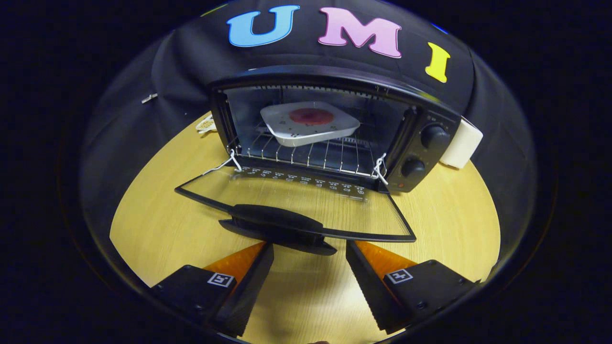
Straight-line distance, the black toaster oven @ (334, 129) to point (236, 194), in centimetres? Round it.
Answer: 19
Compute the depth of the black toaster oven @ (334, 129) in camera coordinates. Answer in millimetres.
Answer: 224
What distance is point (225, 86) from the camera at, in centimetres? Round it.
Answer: 14
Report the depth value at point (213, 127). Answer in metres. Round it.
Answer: 0.34
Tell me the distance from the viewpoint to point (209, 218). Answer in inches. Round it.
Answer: 8
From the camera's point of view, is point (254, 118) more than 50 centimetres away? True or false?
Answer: False.
